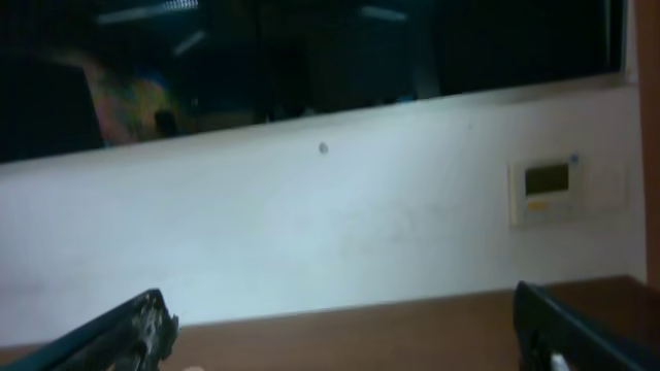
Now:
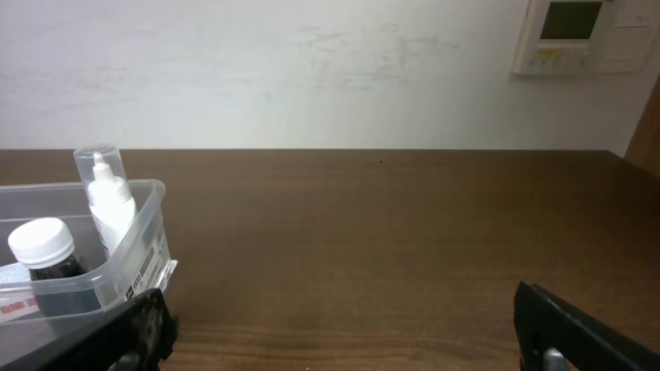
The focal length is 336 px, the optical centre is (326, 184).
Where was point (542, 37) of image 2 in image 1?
[527, 194]
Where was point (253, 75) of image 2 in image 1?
[284, 251]
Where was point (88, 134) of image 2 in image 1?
hidden
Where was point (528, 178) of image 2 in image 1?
hidden
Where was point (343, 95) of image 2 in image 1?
[363, 258]
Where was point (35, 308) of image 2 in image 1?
out of view
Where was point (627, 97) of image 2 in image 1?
[624, 230]
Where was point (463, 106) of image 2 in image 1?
[473, 255]
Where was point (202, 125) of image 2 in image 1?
[242, 296]
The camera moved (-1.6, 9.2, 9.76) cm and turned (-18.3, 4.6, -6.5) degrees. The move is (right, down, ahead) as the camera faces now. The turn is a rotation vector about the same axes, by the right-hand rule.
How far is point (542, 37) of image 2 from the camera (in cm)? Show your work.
Match in image 1: (527, 194)
Lens distortion: small
With the camera's turn undone = (527, 194) rotated by (18.3, -4.6, 6.5) degrees = (501, 108)
Parallax in y = 108 - 37 = 71 px
Pixels from centre = 108 - 184 = -76 px
Depth = (focal length * move down - pixels from centre * move ahead) / parallax = (336 * 9.2 - (-76) * 9.76) / 71 = (3091.2 - (-741.76)) / 71 = 3832.96 / 71 = 54.0 cm
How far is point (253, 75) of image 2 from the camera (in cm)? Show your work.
Match in image 1: (284, 251)
Lens distortion: small
With the camera's turn undone = (284, 251) rotated by (18.3, -4.6, 6.5) degrees = (255, 136)
Parallax in y = 136 - 75 = 61 px
Pixels from centre = 136 - 184 = -48 px
Depth = (focal length * move down - pixels from centre * move ahead) / parallax = (336 * 9.2 - (-48) * 9.76) / 61 = (3091.2 - (-468.48)) / 61 = 3559.68 / 61 = 58.4 cm
